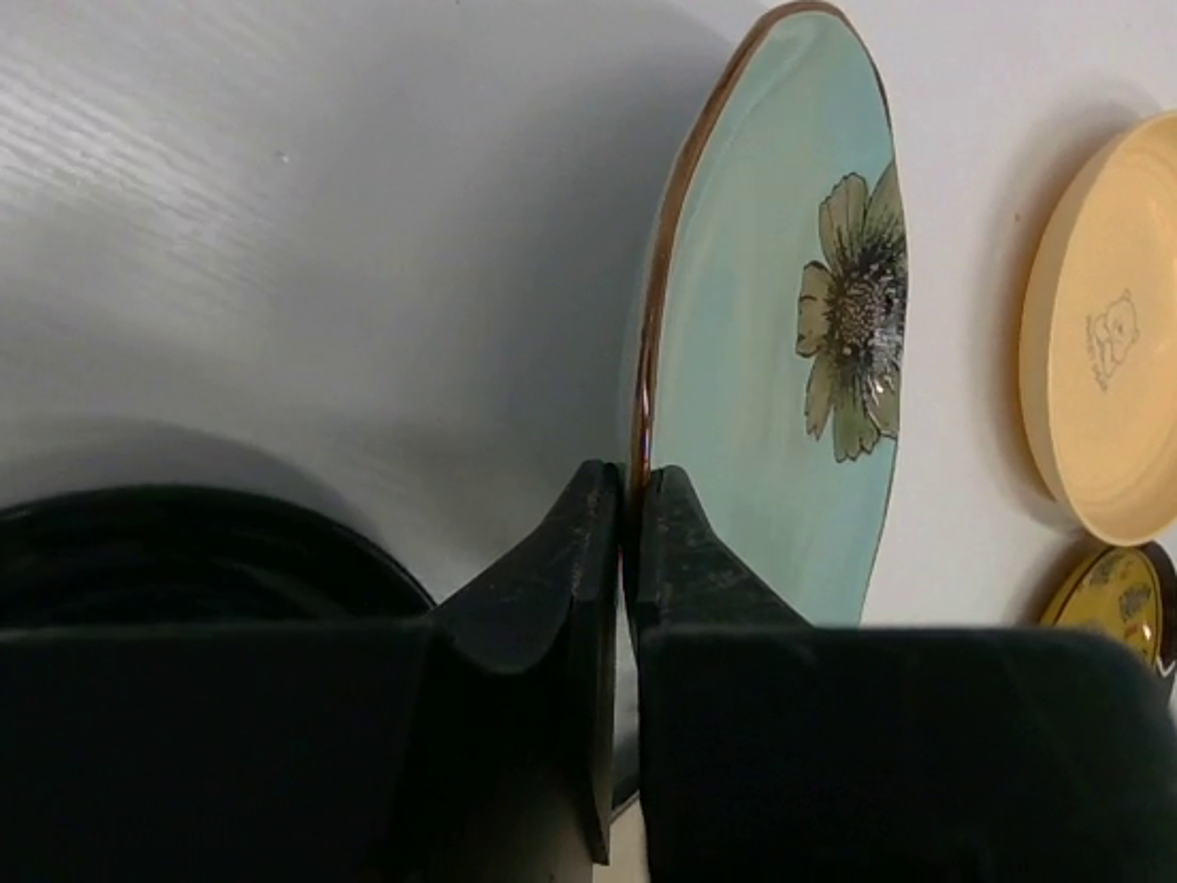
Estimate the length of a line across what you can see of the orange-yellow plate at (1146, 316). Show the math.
True size ~ 19.5 cm
Edges: (1111, 542), (1165, 114)
Size in the image = sqrt((1165 - 1111)**2 + (542 - 114)**2) = 431 px
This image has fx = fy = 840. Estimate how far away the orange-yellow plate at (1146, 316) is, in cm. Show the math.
Distance = focal length * true size / size in the image = 840 * 19.5 / 431 = 38.0 cm
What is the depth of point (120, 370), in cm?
17.1
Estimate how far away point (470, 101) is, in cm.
20.6
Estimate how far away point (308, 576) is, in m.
0.186
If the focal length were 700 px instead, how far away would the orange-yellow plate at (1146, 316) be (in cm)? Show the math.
Distance = focal length * true size / size in the image = 700 * 19.5 / 431 = 31.7 cm
